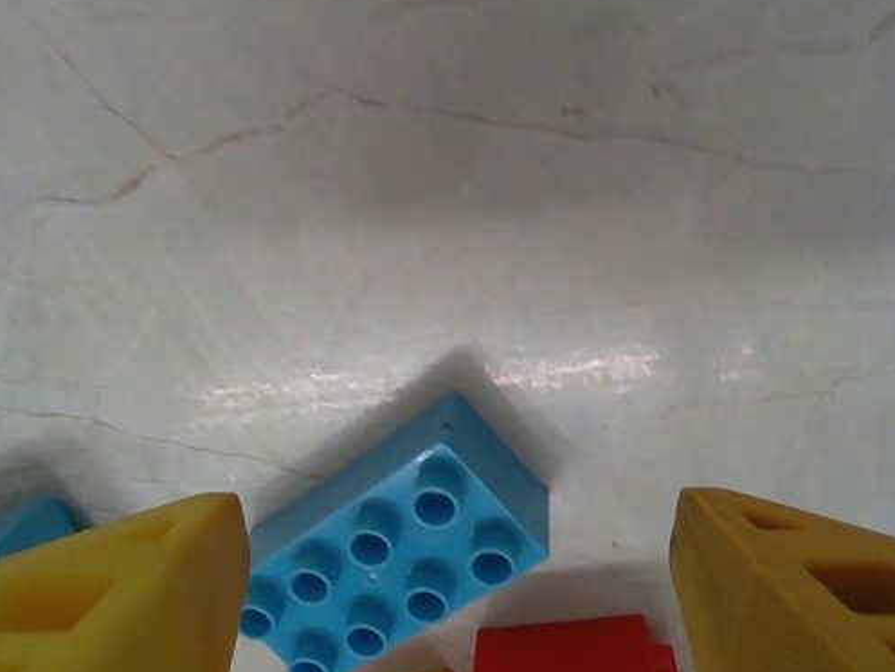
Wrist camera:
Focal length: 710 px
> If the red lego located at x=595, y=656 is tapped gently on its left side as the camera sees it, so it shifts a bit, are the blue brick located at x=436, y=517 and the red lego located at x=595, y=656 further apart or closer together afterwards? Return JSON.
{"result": "further apart"}
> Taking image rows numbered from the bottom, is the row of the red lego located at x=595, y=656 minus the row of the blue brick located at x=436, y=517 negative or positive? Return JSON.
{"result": "negative"}
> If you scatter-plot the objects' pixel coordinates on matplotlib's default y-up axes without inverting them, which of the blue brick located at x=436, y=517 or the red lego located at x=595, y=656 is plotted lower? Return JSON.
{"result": "the blue brick"}
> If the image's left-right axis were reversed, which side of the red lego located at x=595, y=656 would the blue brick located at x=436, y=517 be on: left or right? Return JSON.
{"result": "right"}
